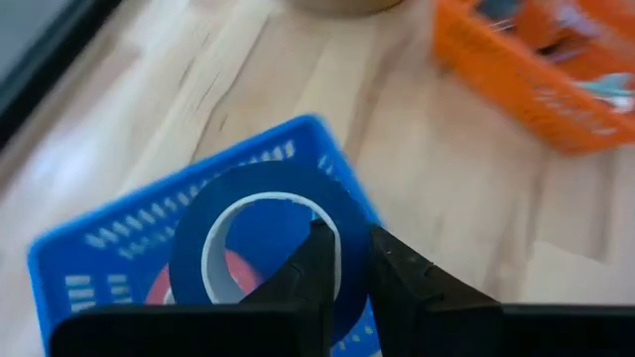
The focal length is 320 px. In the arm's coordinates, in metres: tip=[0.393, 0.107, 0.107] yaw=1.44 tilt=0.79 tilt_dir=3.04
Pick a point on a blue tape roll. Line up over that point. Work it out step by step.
Blue tape roll: at (198, 214)
Where the gripper would land: (350, 237)
Gap right in the image ≈ -0.049 m
Gap up in the image ≈ 0.007 m
Image right, in the arm's axes = (cos(yaw), sin(yaw)) = (cos(1.44), sin(1.44)) = (0.130, 0.991)
Image up, in the arm's axes = (-sin(yaw), cos(yaw)) = (-0.991, 0.130)
Move = gap right · image right + gap up · image up = -0.049 · (0.130, 0.991) + 0.007 · (-0.991, 0.130) = (-0.013, -0.048) m
Goal = tip + move = (0.393, 0.107) + (-0.013, -0.048) = (0.380, 0.059) m
Distance to move = √((-0.013)² + (-0.048)²) = 0.050 m
Lined up already (within 0.02 m)? 0.050 ≥ 0.02, so no
